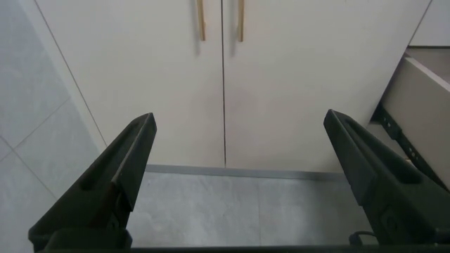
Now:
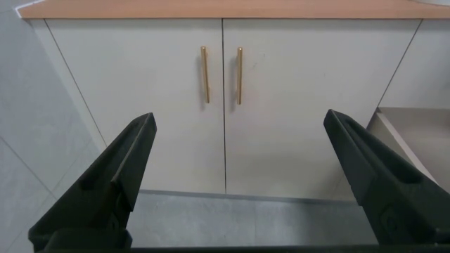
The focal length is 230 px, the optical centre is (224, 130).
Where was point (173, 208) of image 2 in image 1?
[166, 185]
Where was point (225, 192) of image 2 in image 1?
[224, 166]
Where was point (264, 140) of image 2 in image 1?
[270, 96]
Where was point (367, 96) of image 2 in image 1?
[396, 31]
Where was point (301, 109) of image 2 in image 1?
[315, 51]
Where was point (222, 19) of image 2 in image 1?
out of view
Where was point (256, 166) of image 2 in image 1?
[261, 131]
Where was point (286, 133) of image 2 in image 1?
[296, 85]
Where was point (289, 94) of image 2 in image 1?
[301, 30]
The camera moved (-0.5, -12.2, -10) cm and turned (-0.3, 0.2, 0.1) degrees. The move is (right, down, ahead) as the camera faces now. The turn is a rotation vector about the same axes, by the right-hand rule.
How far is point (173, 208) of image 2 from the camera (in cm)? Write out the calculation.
Same point in image 1: (166, 185)
Lens distortion: small
Corrected for the turn = (166, 185) rotated by (0.3, -0.2, -0.1) degrees = (165, 184)
Shift in y = 184 − 208 = -24 px
Pixels from centre = 184 − 130 = 54 px
Depth = (focal length × move down − pixels from centre × move ahead) ÷ shift = (230 × (-12.2) − 54 × (-10)) ÷ (-24) = (-2806 − (-540)) ÷ (-24) = -2266 ÷ (-24) = 94.4 cm
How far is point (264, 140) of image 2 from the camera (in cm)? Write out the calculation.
Same point in image 1: (270, 96)
Lens distortion: small
Corrected for the turn = (270, 96) rotated by (0.3, -0.2, -0.1) degrees = (269, 95)
Shift in y = 95 − 140 = -45 px
Pixels from centre = 95 − 130 = -35 px
Depth = (focal length × move down − pixels from centre × move ahead) ÷ shift = (230 × (-12.2) − (-35) × (-10)) ÷ (-45) = (-2806 − 350) ÷ (-45) = -3156 ÷ (-45) = 70.1 cm
